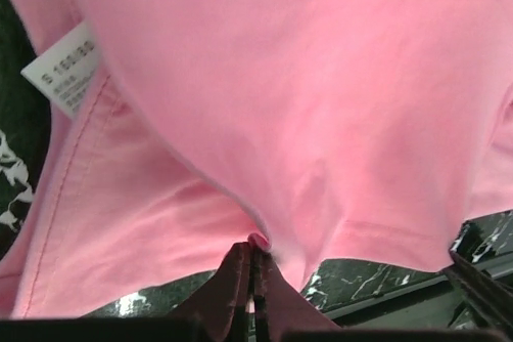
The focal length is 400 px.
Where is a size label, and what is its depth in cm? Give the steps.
Position in the image: (62, 73)
Edge pixels: (46, 95), (94, 42)
Span in the image = √((94 - 46)² + (95 - 42)²) = 72 px
True span ≈ 2.3 cm
Depth = focal length · true span / span in the image = 400 · 2.3 / 72 = 12.8 cm
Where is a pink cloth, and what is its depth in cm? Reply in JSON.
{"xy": [371, 101], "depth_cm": 18.1}
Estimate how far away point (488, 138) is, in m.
0.231
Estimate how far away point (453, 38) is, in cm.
17.2
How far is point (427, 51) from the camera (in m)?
0.173
